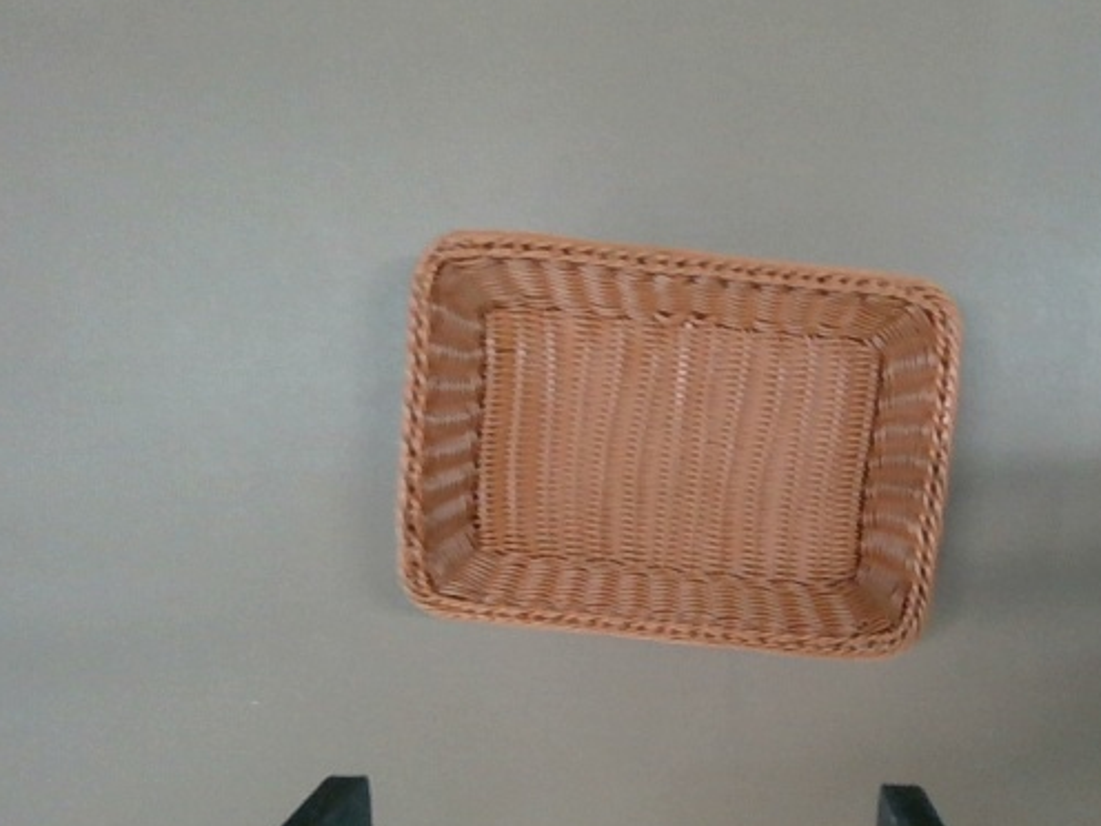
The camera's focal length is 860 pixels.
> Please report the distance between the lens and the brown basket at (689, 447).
approx. 0.601 meters
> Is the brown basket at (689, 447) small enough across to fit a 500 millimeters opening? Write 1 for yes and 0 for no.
1
